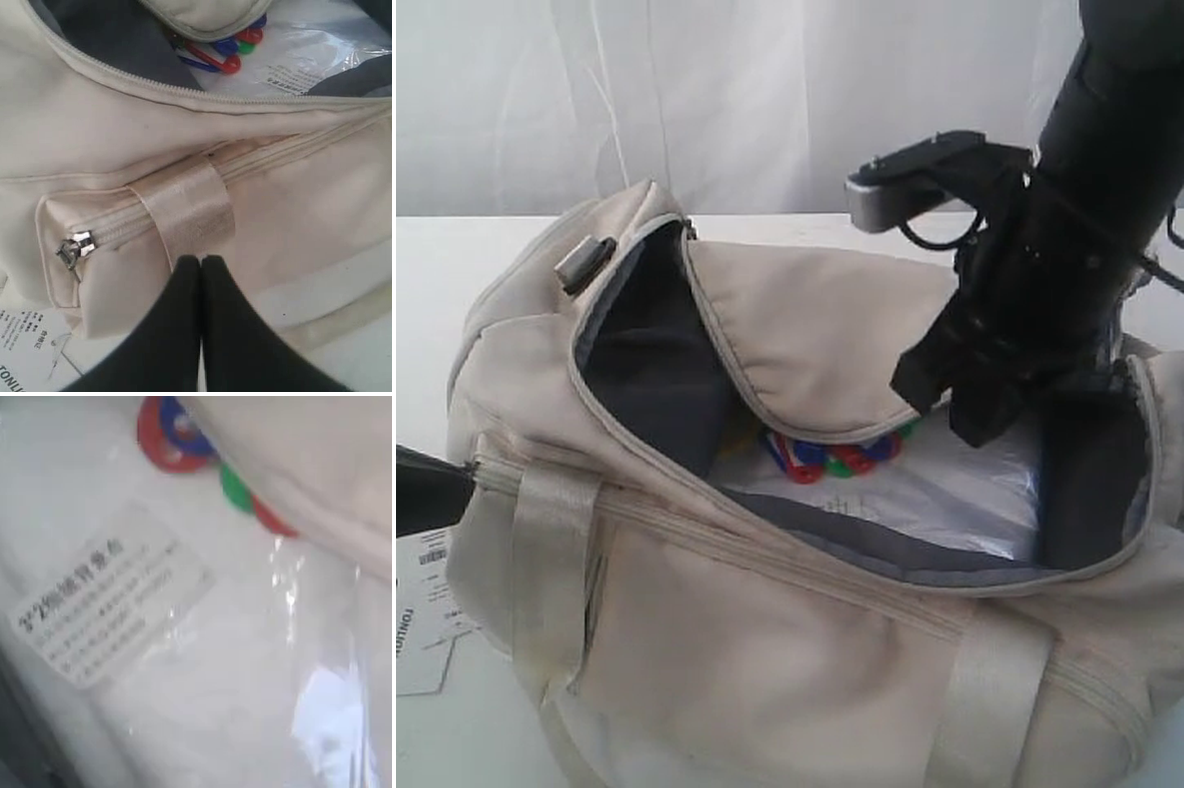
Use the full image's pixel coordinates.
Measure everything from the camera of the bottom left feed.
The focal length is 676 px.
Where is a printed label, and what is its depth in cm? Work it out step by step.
Position in the image: (112, 593)
Edges: (42, 660), (178, 539)
Size in pixels = sqrt((178 - 42)**2 + (660 - 539)**2) = 182 px
Actual size ~ 5.1 cm
Depth = focal length * actual size / size in pixels = 676 * 5.1 / 182 = 18.9 cm
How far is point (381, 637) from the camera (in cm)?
19.2
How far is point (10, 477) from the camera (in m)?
0.19
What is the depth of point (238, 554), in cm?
19.1
